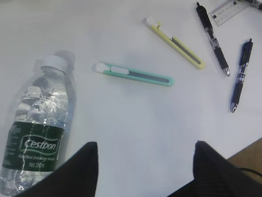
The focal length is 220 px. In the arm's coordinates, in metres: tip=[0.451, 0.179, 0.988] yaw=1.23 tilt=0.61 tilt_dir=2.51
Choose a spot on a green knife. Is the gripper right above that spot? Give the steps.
Green knife: at (134, 74)
Spot straight below the gripper: (116, 149)
Error right in the picture ≈ 0.023 m
Error up in the picture ≈ 0.117 m
Picture right, in the arm's axes = (cos(yaw), sin(yaw)) = (cos(1.23), sin(1.23)) = (0.334, 0.942)
Picture up, in the arm's axes = (-sin(yaw), cos(yaw)) = (-0.942, 0.334)
Move = error right × picture right + error up × picture up = 0.023 × (0.334, 0.942) + 0.117 × (-0.942, 0.334) = (-0.103, 0.061) m
New position = tip + move = (0.451, 0.179) + (-0.103, 0.061) = (0.348, 0.240) m
Length of the move = √((-0.103)² + 0.061²) = 0.120 m
Lined up (within 0.02 m)? 0.120 ≥ 0.02, so no
